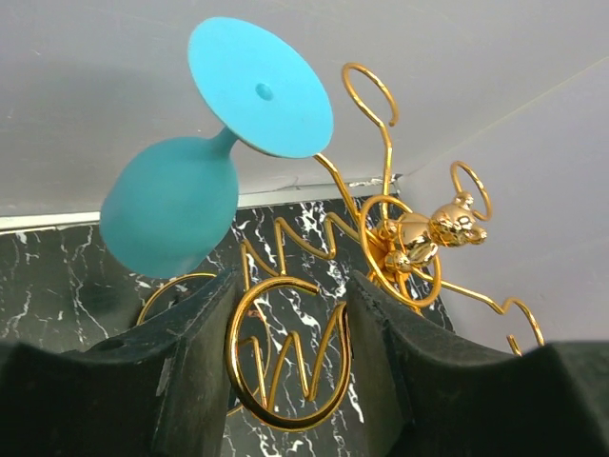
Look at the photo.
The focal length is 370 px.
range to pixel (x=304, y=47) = 32 cm
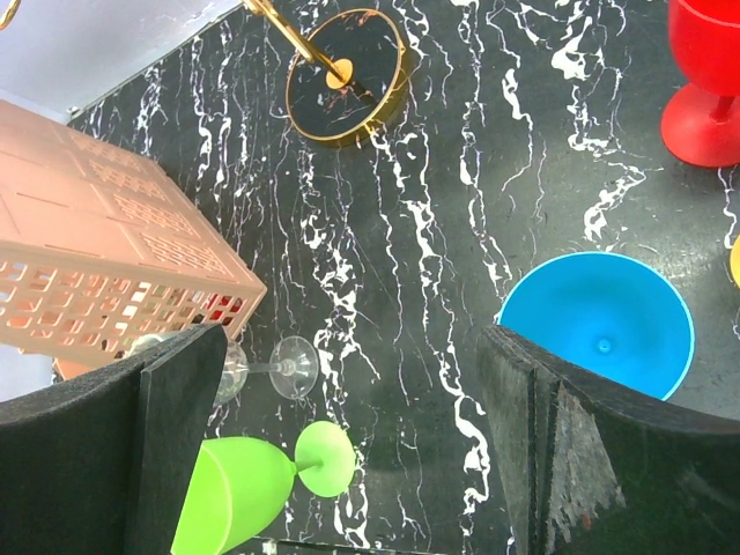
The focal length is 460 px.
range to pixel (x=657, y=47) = 36 cm
